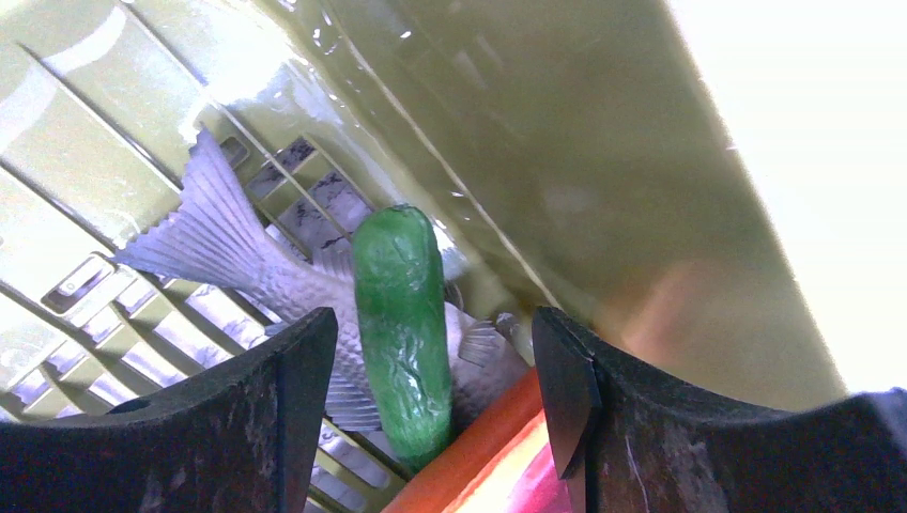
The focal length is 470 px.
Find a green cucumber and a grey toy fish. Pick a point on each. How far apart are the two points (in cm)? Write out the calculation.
Green cucumber: at (395, 245), depth ≈ 15.2 cm
Grey toy fish: at (209, 245), depth ≈ 16.7 cm
Difference across the image ≈ 6.9 cm
Depth difference = 16.7 - 15.2 = 1.5 cm
Total distance = √(difference across the image² + depth difference²) = √(6.9² + 1.5²) = 7.1 cm
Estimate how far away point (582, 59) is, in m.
0.08
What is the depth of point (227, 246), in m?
0.17
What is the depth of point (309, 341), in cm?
11.9
